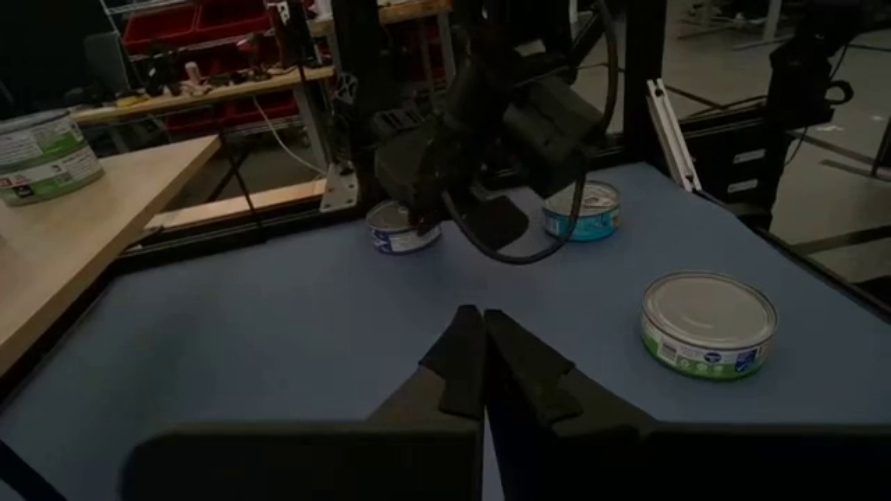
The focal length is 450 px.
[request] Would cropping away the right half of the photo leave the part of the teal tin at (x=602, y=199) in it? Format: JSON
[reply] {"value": "no"}
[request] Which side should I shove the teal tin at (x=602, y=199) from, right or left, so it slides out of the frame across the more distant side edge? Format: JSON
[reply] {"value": "right"}
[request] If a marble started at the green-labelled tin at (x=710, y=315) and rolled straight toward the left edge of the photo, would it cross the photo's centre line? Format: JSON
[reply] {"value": "yes"}
